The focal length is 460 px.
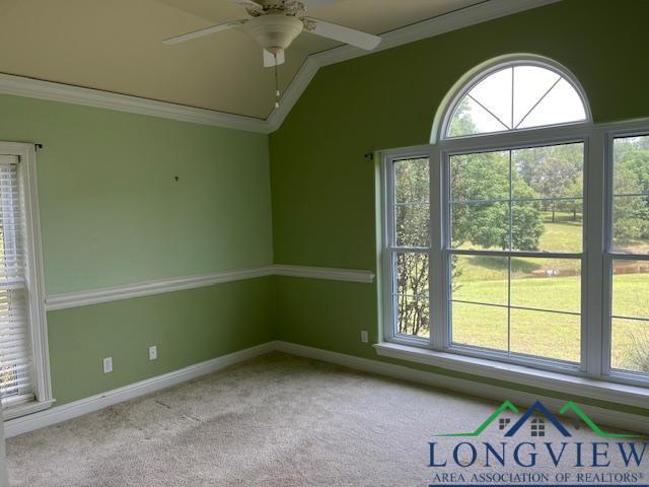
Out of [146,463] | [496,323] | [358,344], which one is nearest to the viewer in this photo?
[146,463]

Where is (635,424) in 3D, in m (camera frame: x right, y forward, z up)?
(1.94, 2.89, -1.13)

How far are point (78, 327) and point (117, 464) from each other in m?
1.12

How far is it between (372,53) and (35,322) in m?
3.25

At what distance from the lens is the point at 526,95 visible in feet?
10.7

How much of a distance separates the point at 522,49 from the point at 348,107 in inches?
58.1

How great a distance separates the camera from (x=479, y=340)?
3631 mm

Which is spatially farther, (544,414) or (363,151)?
(363,151)

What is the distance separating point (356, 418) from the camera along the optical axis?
3213 mm

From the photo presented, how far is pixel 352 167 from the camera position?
411 centimetres

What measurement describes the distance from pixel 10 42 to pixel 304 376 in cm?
318

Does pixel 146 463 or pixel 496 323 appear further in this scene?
pixel 496 323

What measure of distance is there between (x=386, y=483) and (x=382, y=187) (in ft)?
7.73

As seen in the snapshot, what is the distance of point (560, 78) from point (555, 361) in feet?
6.39

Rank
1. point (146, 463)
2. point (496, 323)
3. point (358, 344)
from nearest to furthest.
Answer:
1. point (146, 463)
2. point (496, 323)
3. point (358, 344)

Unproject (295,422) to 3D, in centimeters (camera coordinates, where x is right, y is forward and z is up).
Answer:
(-20, 318, -122)

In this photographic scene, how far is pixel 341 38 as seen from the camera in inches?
85.5

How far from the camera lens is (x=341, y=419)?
3201 mm

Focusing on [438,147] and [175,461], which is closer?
[175,461]

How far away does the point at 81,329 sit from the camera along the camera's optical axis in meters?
3.41

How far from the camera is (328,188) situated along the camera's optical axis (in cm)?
429

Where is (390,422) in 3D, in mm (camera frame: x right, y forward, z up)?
(449, 3139, -1209)

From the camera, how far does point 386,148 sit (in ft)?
12.7
